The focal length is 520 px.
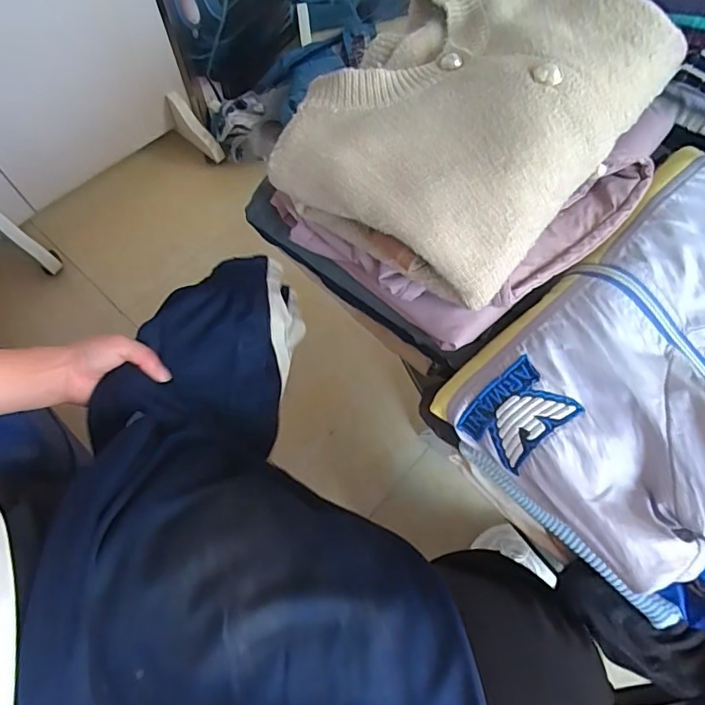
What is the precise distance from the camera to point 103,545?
1.120 feet

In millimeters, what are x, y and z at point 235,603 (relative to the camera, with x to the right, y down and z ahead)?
(-73, 154, 327)

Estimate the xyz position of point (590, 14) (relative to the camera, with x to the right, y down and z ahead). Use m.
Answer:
(0.170, -0.243, 0.363)

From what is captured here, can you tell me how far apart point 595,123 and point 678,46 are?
0.119m

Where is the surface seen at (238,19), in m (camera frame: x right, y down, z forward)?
(-0.249, -0.724, 1.059)

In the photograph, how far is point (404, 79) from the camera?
1.148 ft

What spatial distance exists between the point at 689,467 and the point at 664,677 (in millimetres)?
151

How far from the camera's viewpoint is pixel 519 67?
0.328m

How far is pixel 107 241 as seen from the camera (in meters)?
1.096

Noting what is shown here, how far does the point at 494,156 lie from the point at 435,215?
55 millimetres

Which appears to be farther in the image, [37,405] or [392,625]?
[37,405]

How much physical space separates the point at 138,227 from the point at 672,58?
3.355 ft

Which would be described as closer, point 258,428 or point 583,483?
point 583,483

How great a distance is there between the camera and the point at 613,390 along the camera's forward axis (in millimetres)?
330

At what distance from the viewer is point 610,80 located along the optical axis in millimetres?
332

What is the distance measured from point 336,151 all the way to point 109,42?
86.5 centimetres

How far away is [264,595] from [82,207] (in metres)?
1.021

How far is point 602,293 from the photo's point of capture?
34.9 centimetres

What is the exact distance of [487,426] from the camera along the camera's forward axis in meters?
0.334

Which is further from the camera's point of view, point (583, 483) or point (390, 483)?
point (390, 483)

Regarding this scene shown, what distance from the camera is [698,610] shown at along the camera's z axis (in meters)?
0.331

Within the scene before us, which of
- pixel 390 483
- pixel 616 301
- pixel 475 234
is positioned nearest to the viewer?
pixel 475 234

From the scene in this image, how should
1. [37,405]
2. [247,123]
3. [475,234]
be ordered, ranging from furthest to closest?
1. [247,123]
2. [37,405]
3. [475,234]
